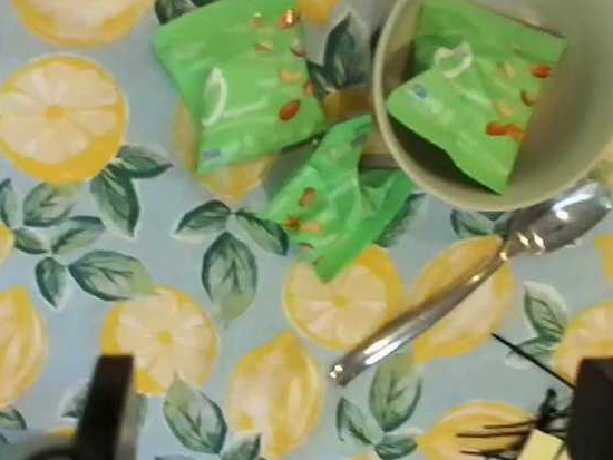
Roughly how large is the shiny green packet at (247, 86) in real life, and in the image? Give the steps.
True size ≈ 9.1 cm
Opposite edges: (218, 1), (269, 152)
Size in pixels = sqrt((269 - 218)^2 + (152 - 1)^2) = 159 px
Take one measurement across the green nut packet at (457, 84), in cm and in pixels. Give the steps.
True size ≈ 7.3 cm
Opposite edges: (416, 67), (530, 115)
Size in pixels = sqrt((530 - 416)^2 + (115 - 67)^2) = 124 px
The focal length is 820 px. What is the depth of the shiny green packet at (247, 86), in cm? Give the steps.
Distance from the camera = focal length * true size / size in pixels = 820 * 9.1 / 159 = 46.9 cm
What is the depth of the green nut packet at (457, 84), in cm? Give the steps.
Distance from the camera = focal length * true size / size in pixels = 820 * 7.3 / 124 = 48.3 cm
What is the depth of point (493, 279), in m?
0.538
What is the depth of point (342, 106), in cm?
49.4
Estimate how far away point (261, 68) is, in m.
0.468
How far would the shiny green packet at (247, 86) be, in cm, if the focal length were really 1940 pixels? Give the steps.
Distance from the camera = focal length * true size / size in pixels = 1940 * 9.1 / 159 = 111.0 cm
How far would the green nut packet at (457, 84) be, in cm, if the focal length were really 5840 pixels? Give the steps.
Distance from the camera = focal length * true size / size in pixels = 5840 * 7.3 / 124 = 343.8 cm
